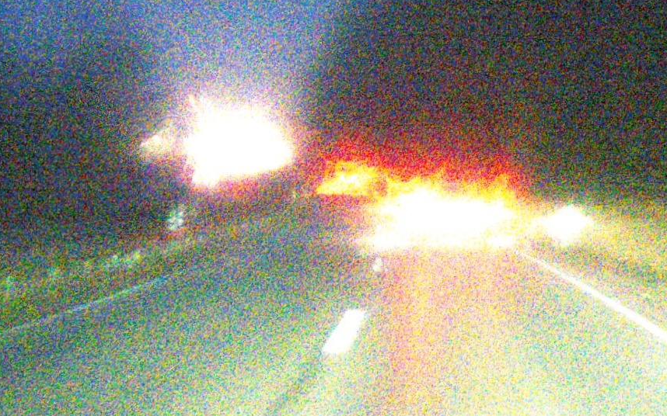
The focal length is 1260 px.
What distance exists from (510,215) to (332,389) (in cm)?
1813

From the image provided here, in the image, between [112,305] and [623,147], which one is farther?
[623,147]

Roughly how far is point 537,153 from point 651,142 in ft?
76.2

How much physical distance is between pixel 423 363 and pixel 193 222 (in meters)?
18.7

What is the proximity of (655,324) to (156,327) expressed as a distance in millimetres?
5783

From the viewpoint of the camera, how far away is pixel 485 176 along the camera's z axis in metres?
27.6

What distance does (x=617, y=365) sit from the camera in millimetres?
11251

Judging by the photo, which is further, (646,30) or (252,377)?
(646,30)

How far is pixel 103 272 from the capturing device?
77.7 ft

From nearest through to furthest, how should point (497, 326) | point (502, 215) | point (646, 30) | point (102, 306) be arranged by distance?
point (497, 326)
point (102, 306)
point (502, 215)
point (646, 30)

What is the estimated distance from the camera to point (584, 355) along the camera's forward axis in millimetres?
11873

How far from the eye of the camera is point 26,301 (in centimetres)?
1847

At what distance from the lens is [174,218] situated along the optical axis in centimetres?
2987

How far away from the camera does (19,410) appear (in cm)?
945

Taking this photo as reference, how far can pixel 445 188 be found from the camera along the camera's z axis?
27.8 metres

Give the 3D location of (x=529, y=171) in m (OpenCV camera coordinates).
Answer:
(9.77, -1.76, 62.40)

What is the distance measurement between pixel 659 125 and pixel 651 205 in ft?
10.1

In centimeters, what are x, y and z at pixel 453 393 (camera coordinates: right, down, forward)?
(92, 136, 961)

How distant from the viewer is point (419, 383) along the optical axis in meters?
10.4

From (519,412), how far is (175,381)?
131 inches

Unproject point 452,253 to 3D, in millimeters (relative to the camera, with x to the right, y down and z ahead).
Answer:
(2634, 959, 27670)

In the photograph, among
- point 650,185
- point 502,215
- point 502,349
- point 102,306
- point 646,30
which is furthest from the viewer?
point 650,185

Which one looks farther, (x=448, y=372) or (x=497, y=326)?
(x=497, y=326)
